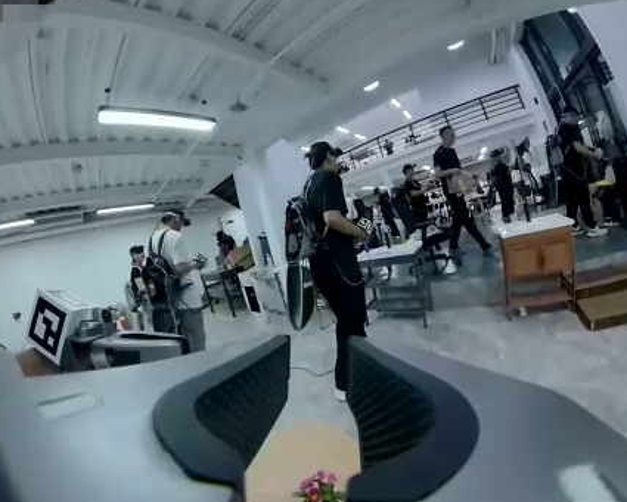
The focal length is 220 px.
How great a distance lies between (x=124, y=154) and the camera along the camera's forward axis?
87.61 inches

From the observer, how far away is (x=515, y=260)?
1.435m

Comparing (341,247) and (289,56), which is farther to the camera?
(289,56)

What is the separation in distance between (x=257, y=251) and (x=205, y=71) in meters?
3.066

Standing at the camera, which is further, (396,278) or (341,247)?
(396,278)

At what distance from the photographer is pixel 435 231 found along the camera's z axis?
2.427 metres

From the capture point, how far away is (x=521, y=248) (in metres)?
1.390

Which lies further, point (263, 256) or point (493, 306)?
point (263, 256)

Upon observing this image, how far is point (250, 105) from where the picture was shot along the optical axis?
243.5cm

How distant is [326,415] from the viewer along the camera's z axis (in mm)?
1341

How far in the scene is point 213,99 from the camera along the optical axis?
6.864 feet

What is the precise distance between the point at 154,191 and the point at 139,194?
30.1 cm

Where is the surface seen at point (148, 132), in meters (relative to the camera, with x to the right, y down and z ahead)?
(-2.139, -1.493, 2.251)

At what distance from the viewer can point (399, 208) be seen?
2731 mm

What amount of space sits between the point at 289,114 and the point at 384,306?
2749 mm

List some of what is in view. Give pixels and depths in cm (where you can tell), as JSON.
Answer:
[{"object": "hall", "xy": [331, 248], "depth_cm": 134.3}, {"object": "flowers", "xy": [319, 490]}]

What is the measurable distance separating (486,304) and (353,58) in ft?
9.854

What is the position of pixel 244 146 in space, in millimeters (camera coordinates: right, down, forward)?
(-1168, -1730, 3409)
